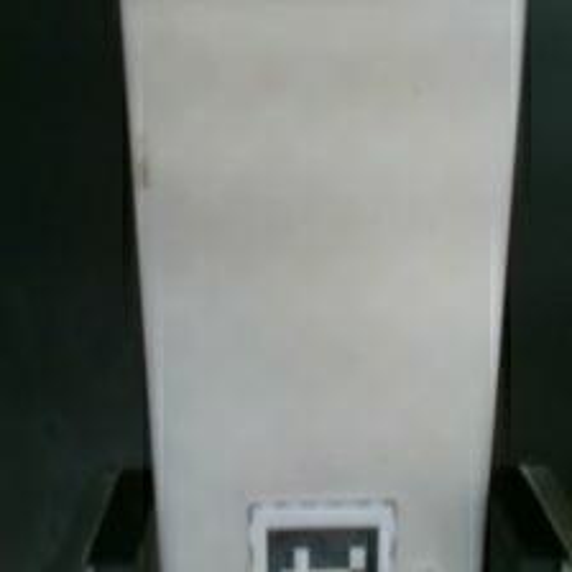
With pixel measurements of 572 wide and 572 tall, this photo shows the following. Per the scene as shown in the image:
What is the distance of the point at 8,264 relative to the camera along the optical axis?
0.714 ft

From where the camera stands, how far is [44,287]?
220 millimetres

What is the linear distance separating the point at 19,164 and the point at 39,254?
0.091 ft

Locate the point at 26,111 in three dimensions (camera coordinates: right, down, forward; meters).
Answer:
(-0.134, -0.049, 0.206)

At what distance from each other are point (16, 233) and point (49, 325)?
32 millimetres

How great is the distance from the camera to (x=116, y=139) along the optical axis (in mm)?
211

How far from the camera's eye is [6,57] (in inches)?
7.93

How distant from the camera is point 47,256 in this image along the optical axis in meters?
0.217

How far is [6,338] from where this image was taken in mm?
223

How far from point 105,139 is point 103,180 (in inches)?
0.47

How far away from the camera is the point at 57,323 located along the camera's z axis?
0.730 ft

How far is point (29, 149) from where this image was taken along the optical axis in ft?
0.686

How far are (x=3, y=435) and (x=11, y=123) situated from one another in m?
0.101

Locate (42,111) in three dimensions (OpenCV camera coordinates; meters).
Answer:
(-0.127, -0.049, 0.207)

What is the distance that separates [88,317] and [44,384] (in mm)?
39

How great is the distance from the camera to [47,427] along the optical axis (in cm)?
23.1

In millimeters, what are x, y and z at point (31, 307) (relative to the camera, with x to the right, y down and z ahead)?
(-141, 8, 222)
